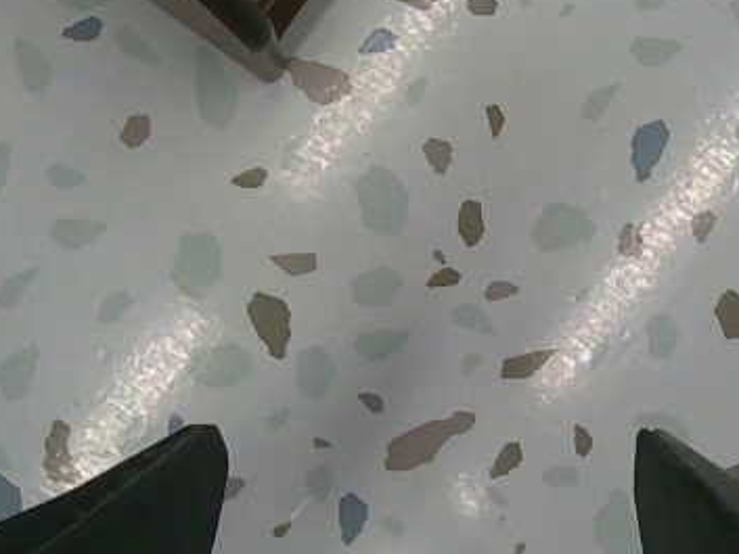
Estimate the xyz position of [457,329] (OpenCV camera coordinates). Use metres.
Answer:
(0.028, 0.016, 0.252)

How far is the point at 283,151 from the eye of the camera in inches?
9.86

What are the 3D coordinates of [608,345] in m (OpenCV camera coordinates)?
(0.076, 0.022, 0.252)

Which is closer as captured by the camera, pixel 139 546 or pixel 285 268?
pixel 139 546

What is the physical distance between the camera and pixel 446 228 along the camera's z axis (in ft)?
0.824

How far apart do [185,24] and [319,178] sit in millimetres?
58

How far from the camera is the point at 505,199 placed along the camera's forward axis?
0.823 feet

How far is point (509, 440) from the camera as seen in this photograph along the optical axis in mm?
253

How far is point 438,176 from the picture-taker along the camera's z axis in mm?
251

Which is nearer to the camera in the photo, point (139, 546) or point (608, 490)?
point (139, 546)

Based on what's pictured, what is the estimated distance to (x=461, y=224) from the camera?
0.251m

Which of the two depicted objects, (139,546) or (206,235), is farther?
(206,235)

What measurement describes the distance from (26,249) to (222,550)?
0.351 feet

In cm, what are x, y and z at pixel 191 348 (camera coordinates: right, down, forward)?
(-5.3, 2.2, 25.3)

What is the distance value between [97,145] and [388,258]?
0.298 feet

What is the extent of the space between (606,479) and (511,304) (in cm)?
6.5

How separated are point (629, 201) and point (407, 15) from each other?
0.292 feet

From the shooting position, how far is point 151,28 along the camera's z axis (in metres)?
0.249

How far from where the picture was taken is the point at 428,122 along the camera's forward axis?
250 mm

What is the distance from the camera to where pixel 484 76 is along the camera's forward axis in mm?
250

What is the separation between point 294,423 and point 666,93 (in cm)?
15.5
